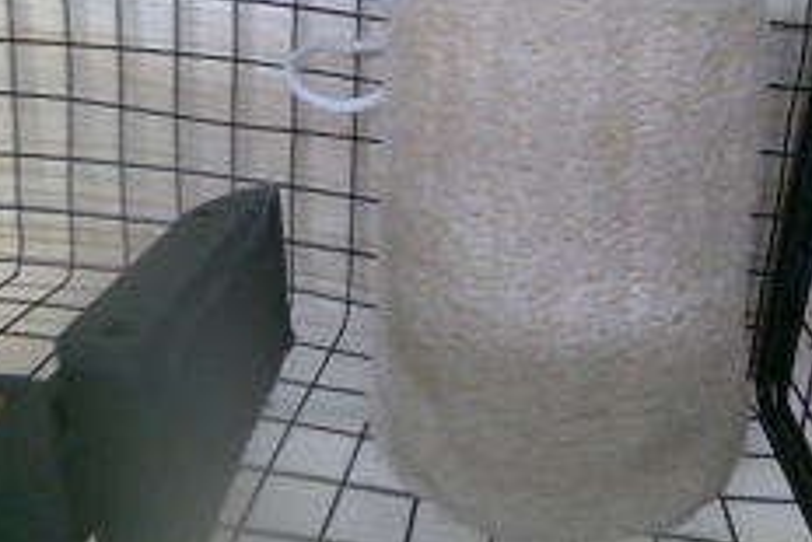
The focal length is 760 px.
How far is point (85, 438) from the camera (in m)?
0.06
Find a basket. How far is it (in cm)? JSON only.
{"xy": [33, 8], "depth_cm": 16.7}
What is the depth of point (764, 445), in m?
0.17
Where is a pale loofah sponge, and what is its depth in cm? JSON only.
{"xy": [575, 120], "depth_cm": 9.7}
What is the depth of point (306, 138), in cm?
16.7
